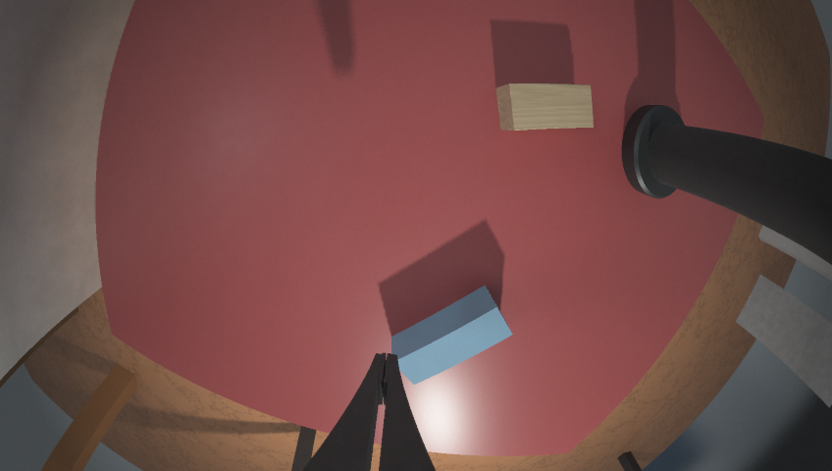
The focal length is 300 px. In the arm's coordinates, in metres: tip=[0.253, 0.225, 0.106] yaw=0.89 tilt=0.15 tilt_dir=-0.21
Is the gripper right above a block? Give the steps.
Block: at (449, 337)
Where the gripper would land: (387, 286)
Offset right in the image ≈ 0.050 m
Offset up in the image ≈ -0.027 m
Image right, in the arm's axes = (cos(yaw), sin(yaw)) = (cos(0.89), sin(0.89)) = (0.629, 0.777)
Image up, in the arm's axes = (-sin(yaw), cos(yaw)) = (-0.777, 0.629)
Move = offset right × image right + offset up × image up = 0.050 × (0.629, 0.777) + (-0.027) × (-0.777, 0.629) = (0.052, 0.022) m
New position = tip + move = (0.253, 0.225) + (0.052, 0.022) = (0.305, 0.247) m
Distance to move = √(0.052² + 0.022²) = 0.056 m
Lined up (within 0.02 m)? 0.056 ≥ 0.02, so no
